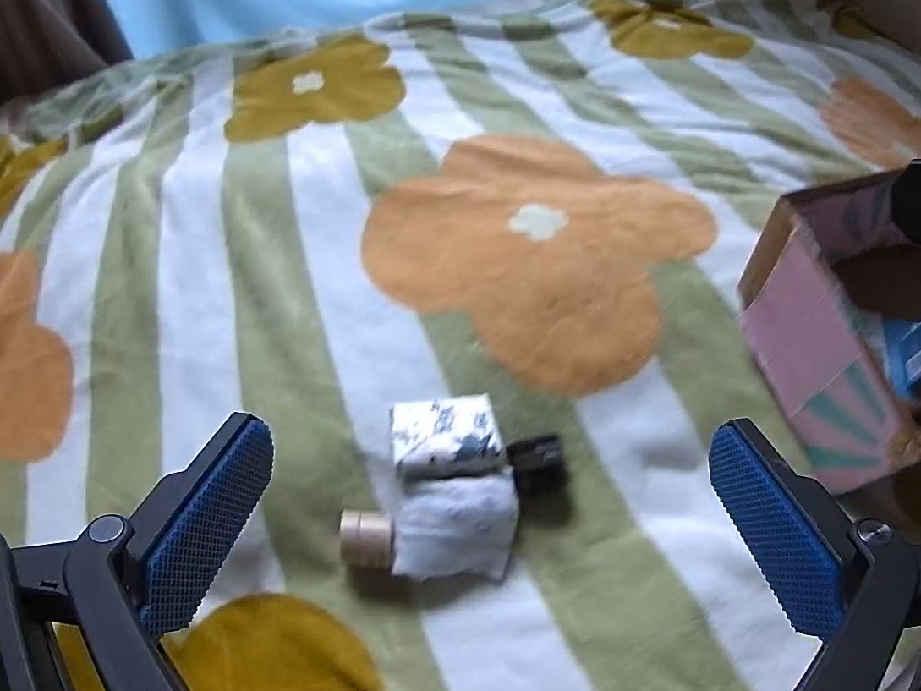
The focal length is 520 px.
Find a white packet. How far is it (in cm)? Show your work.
Pixel: (444, 436)
Edge pixels: (393, 444), (499, 433)
Span in the image = √((499 − 393)² + (444 − 433)²) = 107 px
True span ≈ 6.2 cm
Distance from the camera = focal length × true span ÷ span in the image = 520 × 6.2 ÷ 107 = 30.1 cm
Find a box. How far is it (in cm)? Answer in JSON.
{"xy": [823, 348], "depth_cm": 25.0}
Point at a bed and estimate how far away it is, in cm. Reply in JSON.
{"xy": [324, 280], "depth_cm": 39.4}
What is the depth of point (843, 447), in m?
0.24
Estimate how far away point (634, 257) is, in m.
0.39
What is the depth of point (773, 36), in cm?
73.6
